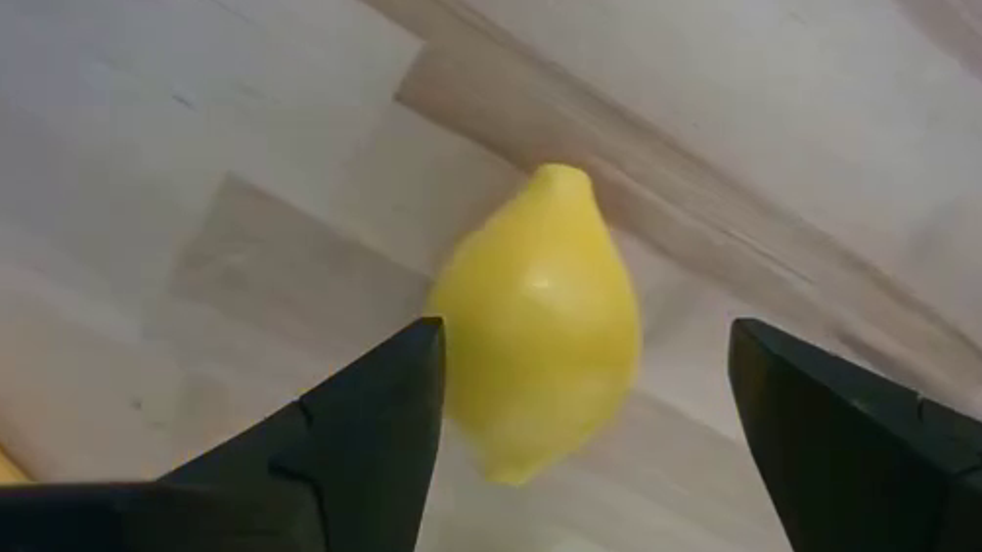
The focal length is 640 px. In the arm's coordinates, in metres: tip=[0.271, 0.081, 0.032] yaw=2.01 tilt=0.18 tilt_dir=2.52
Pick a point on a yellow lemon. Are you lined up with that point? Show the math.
Yellow lemon: pixel (533, 322)
Spot straight below the gripper: (579, 299)
Offset right in the image ≈ -0.010 m
Offset up in the image ≈ -0.004 m
Image right, in the arm's axes = (cos(yaw), sin(yaw)) = (cos(2.01), sin(2.01)) = (-0.425, 0.905)
Image up, in the arm's axes = (-sin(yaw), cos(yaw)) = (-0.905, -0.425)
Move = offset right × image right + offset up × image up = -0.010 × (-0.425, 0.905) + (-0.004) × (-0.905, -0.425) = (0.008, -0.007) m
Target = tip + move = (0.271, 0.081) + (0.008, -0.007) = (0.279, 0.074) m
Length of the move = √(0.008² + (-0.007)²) = 0.011 m
Lined up (within 0.02 m)? 0.011 < 0.02, so yes
